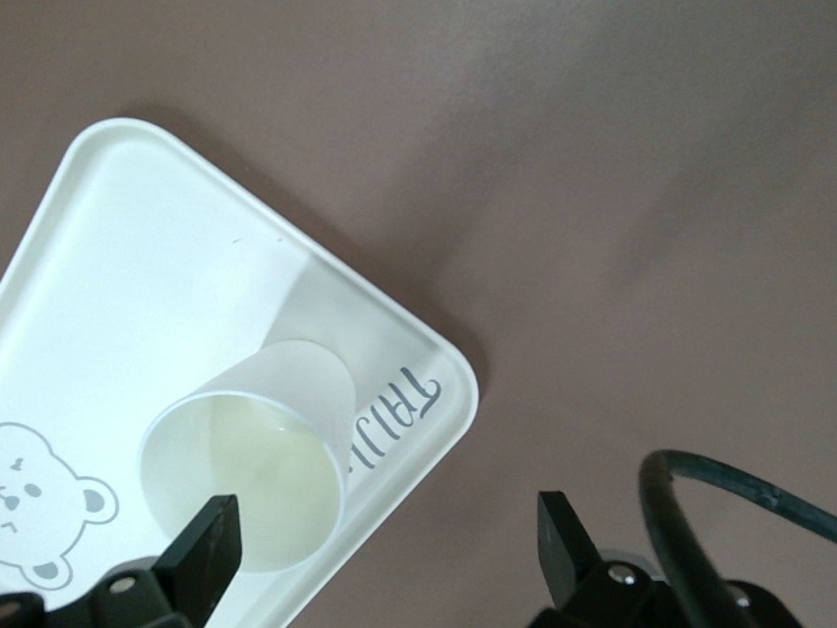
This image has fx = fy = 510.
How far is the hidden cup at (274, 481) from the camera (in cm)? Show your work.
Physical size ≈ 7.4 cm
Edge pixels: (211, 381), (318, 549)
Size in pixels = sqrt((318 - 211)^2 + (549 - 381)^2) = 199 px
Depth = focal length * physical size / size in pixels = 510 * 7.4 / 199 = 19.0 cm
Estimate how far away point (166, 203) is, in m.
0.233
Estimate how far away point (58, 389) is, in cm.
26.6
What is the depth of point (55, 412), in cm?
27.0
